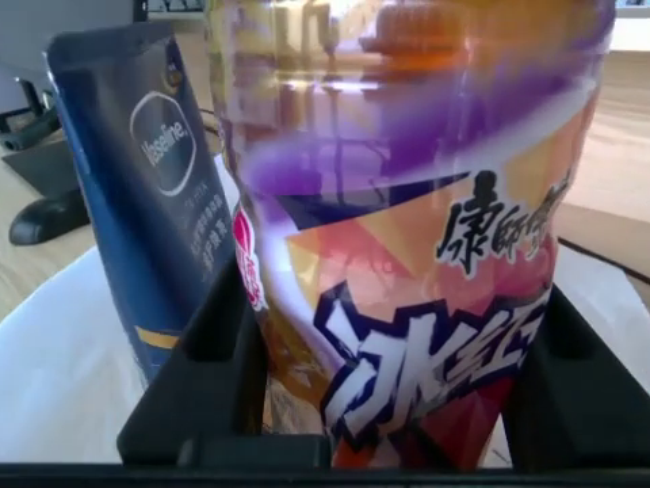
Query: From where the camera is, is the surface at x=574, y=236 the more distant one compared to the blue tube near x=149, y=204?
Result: Yep
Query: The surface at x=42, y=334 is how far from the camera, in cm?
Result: Its depth is about 17.6cm.
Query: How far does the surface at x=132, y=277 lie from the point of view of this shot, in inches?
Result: I'd say 5.0in.
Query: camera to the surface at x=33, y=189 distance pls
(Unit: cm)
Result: 65.1cm.
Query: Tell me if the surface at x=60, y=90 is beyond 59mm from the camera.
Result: Yep
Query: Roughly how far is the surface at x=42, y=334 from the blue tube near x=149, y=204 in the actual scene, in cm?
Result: Around 9.1cm.
